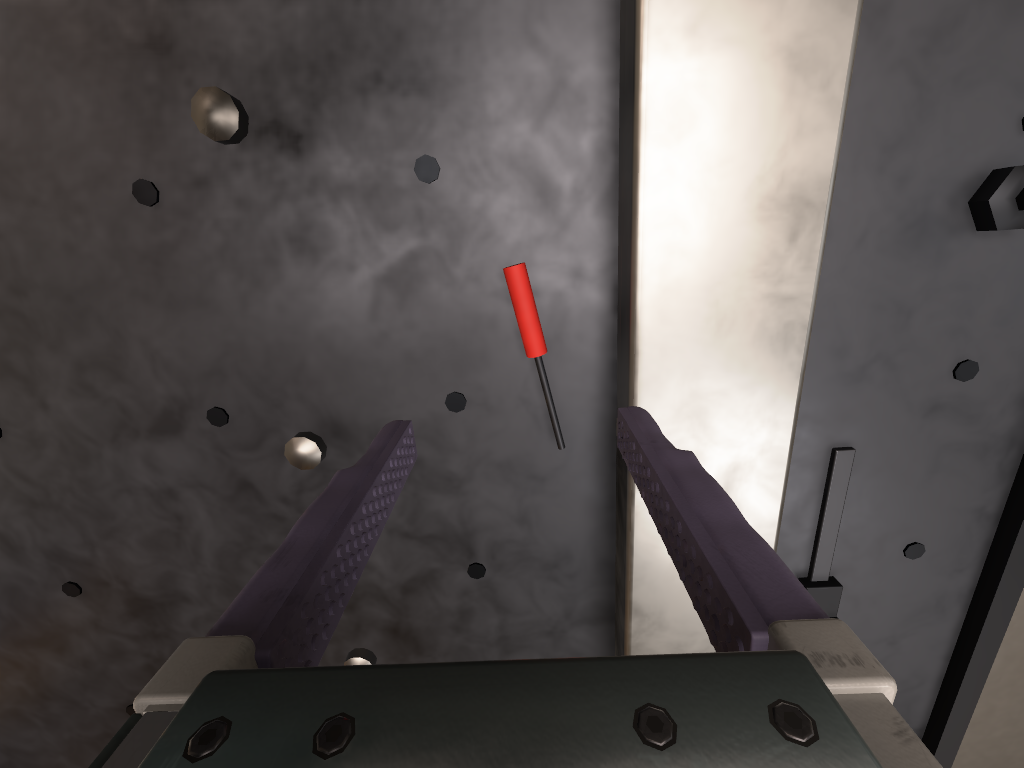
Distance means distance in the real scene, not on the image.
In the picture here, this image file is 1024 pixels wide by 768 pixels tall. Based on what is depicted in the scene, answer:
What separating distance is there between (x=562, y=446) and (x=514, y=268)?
194 millimetres

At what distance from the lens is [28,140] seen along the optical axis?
0.379 meters

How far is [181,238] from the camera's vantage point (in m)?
0.404

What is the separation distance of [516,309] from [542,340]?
0.131ft

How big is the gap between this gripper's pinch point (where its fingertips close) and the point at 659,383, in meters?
0.252

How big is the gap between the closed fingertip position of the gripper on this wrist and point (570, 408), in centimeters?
29.4

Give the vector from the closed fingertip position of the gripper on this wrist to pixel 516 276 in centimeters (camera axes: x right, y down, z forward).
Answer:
(0.3, -12.0, 22.3)

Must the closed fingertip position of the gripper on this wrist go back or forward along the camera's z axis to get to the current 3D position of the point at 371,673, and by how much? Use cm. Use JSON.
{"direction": "back", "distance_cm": 11.2}

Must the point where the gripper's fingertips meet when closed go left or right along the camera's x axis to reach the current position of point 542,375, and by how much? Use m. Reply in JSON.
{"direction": "right", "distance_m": 0.030}

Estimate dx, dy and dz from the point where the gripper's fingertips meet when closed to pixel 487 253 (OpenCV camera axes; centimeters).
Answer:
(-2.5, -14.6, 23.7)

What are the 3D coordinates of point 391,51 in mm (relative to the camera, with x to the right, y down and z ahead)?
(-102, -281, 353)

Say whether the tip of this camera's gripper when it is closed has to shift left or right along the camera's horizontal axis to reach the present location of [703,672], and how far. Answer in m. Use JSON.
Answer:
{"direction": "right", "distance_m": 0.023}

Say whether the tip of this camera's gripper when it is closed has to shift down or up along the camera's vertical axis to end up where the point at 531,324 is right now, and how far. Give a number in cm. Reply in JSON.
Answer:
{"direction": "up", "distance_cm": 7.7}

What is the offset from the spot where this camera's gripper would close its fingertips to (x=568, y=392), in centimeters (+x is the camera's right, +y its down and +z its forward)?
(5.9, -1.0, 28.1)

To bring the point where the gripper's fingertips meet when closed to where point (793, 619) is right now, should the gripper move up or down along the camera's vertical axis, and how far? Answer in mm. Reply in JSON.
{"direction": "down", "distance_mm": 20}

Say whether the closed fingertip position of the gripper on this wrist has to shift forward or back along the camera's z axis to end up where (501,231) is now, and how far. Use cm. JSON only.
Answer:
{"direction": "forward", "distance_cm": 23.0}

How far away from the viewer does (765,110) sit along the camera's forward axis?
0.311 metres

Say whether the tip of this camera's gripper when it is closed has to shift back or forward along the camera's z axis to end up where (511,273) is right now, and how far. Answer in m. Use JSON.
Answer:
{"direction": "forward", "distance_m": 0.222}

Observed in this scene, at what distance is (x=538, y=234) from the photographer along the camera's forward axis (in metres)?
0.398

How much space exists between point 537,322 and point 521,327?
0.016m
